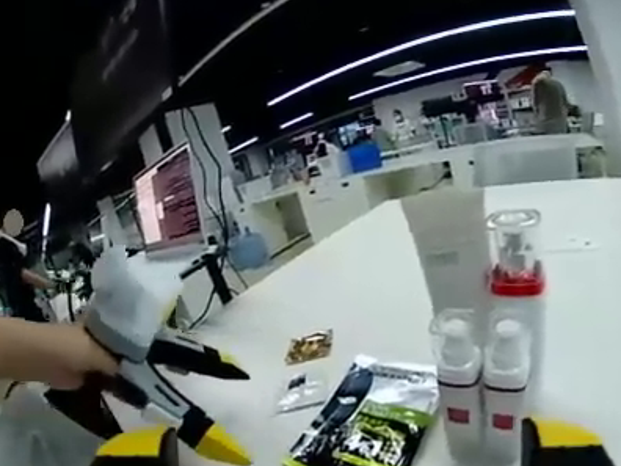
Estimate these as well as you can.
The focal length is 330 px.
- Camera distance of point (422, 378)?
- 29.1 cm
- Find the depth of point (428, 76).
- 486.3 cm
- If I'm looking through this camera, how far away is point (353, 449)?
- 23.2 cm
- Camera distance of point (491, 462)?
- 16.9 cm
- Camera distance of point (195, 220)?
- 67.6 cm
